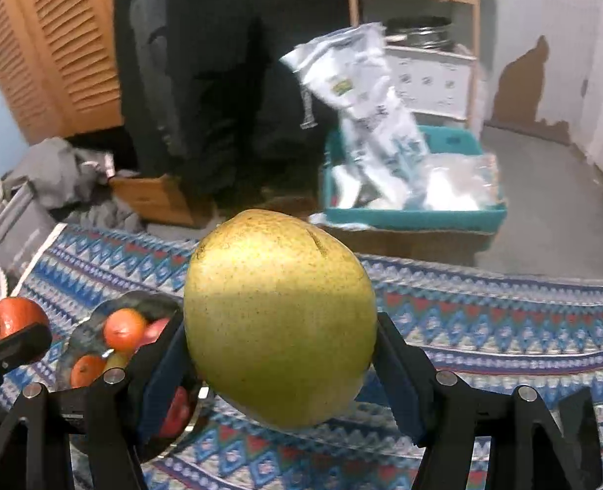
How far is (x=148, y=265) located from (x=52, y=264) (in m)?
0.245

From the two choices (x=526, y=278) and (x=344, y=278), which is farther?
(x=526, y=278)

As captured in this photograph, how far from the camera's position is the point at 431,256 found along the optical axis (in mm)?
568

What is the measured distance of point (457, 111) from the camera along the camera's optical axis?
24.53 inches

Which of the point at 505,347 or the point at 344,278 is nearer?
the point at 344,278

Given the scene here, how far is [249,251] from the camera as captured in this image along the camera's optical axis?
0.087 meters

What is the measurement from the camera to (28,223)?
0.494m

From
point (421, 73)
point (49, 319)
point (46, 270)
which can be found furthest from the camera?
point (421, 73)

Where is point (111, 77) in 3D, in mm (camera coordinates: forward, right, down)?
(585, -483, -437)

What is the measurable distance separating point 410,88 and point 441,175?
256 mm

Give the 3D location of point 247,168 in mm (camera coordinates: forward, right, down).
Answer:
(696, -127, -181)

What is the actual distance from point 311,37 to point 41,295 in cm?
73.1

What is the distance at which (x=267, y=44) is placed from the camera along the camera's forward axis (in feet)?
1.550

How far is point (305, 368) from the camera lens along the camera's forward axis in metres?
0.082

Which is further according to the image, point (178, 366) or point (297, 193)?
point (297, 193)

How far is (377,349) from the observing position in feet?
0.323

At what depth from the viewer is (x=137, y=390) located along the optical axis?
6.5 centimetres

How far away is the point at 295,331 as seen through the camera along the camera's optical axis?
0.266ft

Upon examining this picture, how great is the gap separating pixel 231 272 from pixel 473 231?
545 millimetres

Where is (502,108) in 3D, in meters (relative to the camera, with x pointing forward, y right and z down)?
(1.249, 1.097, -0.717)

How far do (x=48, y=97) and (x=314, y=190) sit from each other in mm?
943

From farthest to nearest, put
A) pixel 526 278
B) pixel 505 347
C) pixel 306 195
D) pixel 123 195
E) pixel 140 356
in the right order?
pixel 123 195 > pixel 306 195 > pixel 526 278 > pixel 505 347 > pixel 140 356

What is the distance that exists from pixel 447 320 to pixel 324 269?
326 mm
